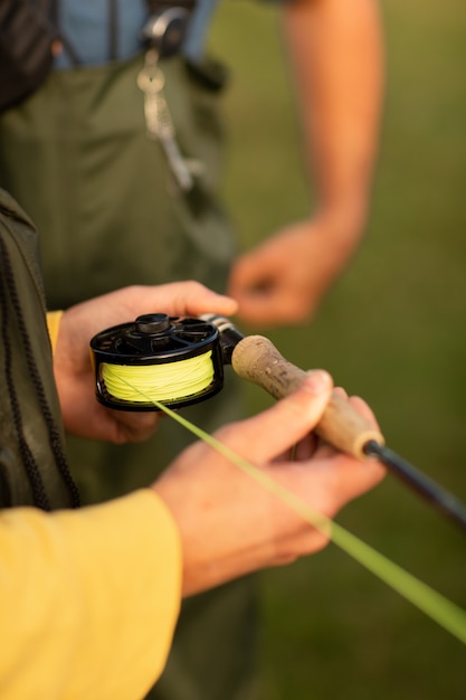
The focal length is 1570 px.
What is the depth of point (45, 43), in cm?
141.5
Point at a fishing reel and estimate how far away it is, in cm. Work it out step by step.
Pixel: (158, 362)
Edges: (94, 370), (221, 356)
Size in the image = sqrt((221 - 94)^2 + (370 - 356)^2) = 128 px
Physical size: about 9.3 cm
Depth = focal length * physical size / size in the image = 1570 * 9.3 / 128 = 114.1 cm
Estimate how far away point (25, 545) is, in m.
0.956
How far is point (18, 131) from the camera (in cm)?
145.0
